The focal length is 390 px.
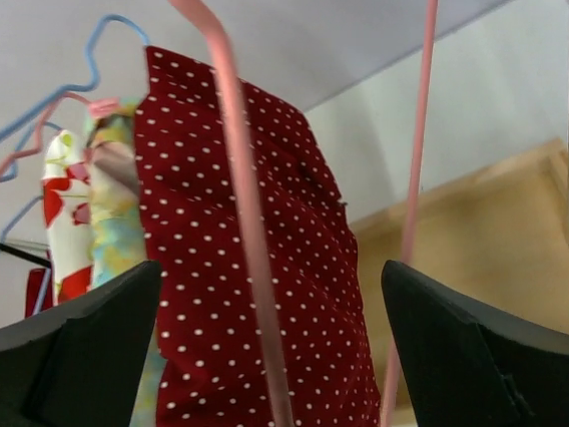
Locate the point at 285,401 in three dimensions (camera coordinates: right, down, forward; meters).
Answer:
(0.000, 0.113, 0.233)

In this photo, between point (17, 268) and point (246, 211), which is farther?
point (17, 268)

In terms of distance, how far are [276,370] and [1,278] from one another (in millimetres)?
923

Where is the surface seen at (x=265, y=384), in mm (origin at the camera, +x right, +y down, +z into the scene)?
(-11, 103, 233)

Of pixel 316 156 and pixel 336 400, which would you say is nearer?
pixel 336 400

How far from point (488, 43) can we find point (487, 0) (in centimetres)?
5.4

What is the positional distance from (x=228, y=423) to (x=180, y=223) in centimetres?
11.9

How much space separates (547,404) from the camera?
61 millimetres

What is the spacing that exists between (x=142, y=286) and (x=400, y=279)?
0.085 metres

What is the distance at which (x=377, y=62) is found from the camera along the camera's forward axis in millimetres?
593

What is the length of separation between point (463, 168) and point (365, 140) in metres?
0.149

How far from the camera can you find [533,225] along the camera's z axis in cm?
43.8

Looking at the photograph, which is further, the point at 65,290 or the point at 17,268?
the point at 17,268

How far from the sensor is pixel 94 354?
94 millimetres

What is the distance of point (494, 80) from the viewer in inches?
20.21

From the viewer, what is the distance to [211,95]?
0.295m

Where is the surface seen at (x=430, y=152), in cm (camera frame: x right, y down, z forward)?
(19.7, -8.2, 53.4)

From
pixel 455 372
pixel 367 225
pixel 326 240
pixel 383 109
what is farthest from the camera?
pixel 383 109

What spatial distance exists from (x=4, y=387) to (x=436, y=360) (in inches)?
3.73

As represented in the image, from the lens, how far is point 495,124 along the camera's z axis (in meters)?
0.498

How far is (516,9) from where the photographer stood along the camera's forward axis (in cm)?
52.1

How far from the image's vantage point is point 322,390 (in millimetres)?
254

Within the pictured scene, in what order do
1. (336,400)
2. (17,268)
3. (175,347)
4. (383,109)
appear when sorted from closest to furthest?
(175,347) < (336,400) < (383,109) < (17,268)
